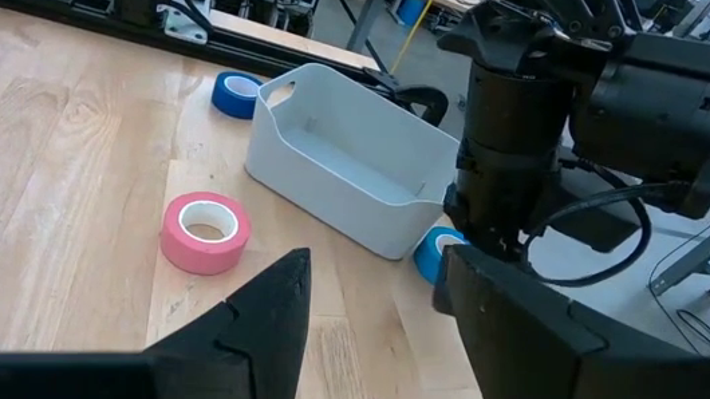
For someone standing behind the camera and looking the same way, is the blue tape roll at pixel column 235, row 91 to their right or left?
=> left
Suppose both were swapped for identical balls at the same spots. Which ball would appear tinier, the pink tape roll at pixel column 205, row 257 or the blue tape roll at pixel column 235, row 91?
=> the blue tape roll
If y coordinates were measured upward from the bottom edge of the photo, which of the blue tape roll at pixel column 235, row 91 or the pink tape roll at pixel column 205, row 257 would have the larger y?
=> the blue tape roll
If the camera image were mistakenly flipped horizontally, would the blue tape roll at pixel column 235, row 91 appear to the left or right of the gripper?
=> right
